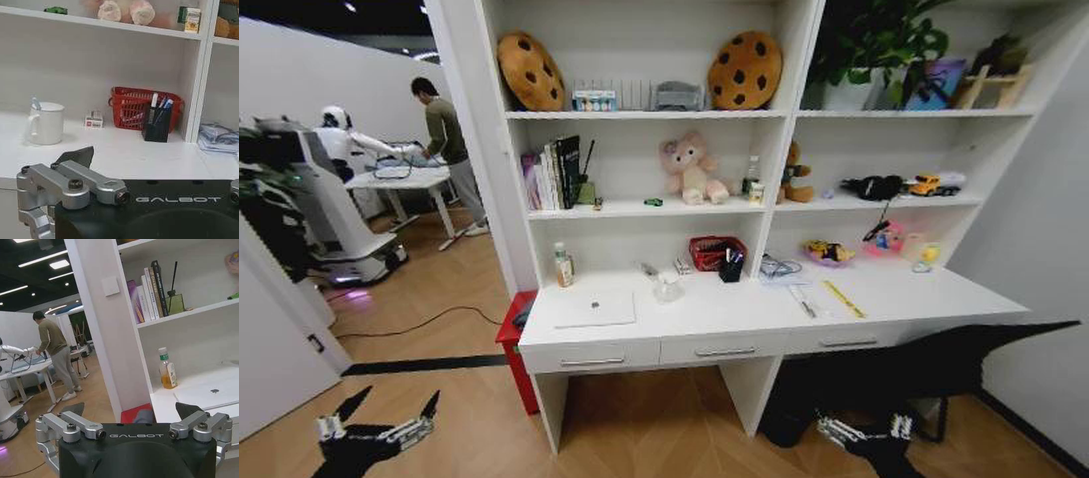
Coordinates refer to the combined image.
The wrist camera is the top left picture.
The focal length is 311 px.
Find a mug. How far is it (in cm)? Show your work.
Position in the image: (47, 122)
Edges: (28, 119), (63, 127)
Apparent size = √((63 - 28)² + (127 - 119)²) = 36 px
Real size ≈ 9.4 cm
Distance from the camera = focal length · real size / apparent size = 311 · 9.4 / 36 = 81.2 cm
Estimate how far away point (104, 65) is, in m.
1.161
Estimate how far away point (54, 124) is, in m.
0.803
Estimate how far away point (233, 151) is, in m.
0.937
